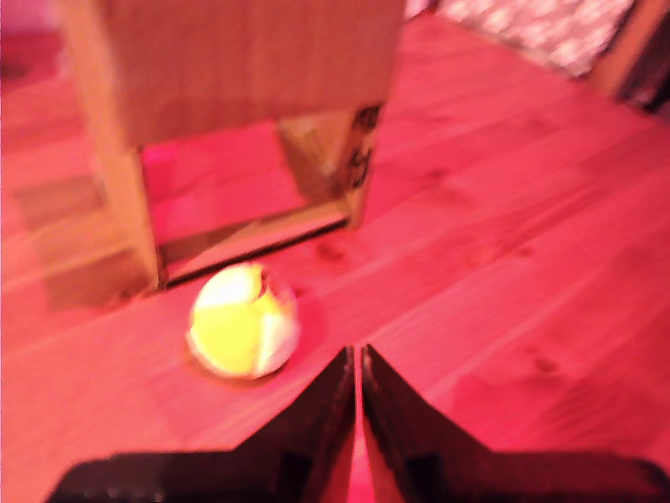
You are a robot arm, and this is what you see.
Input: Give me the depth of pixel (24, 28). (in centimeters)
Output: 51.6 cm
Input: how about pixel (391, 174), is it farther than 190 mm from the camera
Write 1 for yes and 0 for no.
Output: 1
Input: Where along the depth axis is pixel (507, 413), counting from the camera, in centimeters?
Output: 26.4 cm
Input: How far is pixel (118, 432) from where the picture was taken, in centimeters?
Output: 22.8 cm
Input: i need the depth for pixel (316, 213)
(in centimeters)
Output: 33.8 cm
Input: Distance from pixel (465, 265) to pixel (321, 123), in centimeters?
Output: 14.6 cm
